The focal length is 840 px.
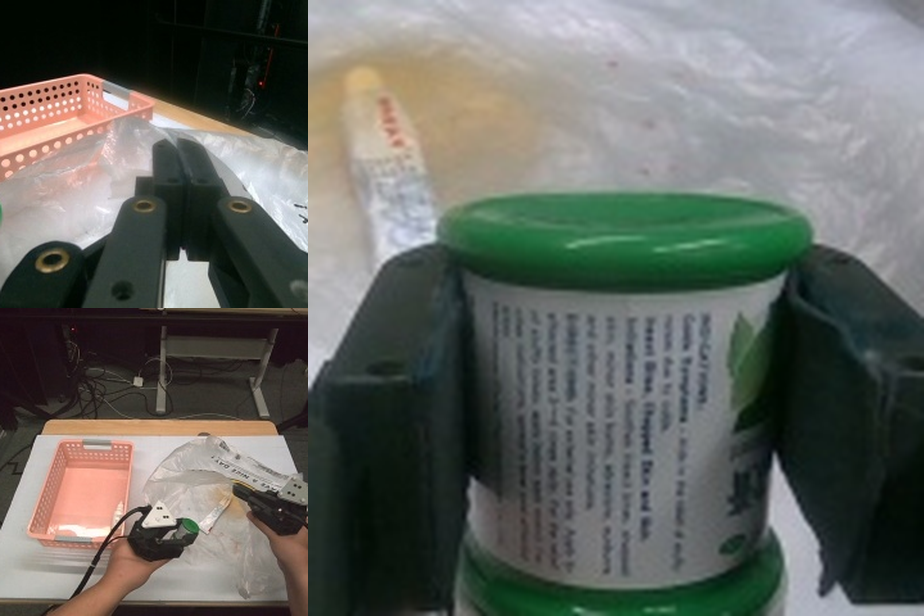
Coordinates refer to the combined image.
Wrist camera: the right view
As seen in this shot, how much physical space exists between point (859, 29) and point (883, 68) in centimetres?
2.9

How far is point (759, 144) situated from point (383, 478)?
0.28 meters

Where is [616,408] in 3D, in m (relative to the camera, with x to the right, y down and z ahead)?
(0.000, 0.009, 0.076)

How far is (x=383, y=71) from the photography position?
31.9cm

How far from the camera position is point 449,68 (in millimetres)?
328

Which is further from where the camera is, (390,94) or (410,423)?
(390,94)

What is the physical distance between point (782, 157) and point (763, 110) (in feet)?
0.09

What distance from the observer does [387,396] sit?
0.07 meters

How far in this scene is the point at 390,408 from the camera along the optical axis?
0.07m

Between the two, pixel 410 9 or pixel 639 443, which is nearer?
pixel 639 443

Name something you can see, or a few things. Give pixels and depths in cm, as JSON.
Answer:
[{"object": "narrow strip", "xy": [390, 172], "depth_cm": 26.4}, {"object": "small jar", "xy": [623, 423], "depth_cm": 7.7}]

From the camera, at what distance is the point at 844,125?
0.34m

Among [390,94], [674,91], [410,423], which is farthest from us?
[674,91]

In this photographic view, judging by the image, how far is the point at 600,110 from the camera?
325mm

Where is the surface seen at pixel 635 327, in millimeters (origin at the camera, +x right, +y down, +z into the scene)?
(2, 2, 73)

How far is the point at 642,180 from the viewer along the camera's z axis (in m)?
0.30

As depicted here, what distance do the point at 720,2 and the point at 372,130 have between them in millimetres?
188

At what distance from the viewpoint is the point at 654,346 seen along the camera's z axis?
0.242 ft
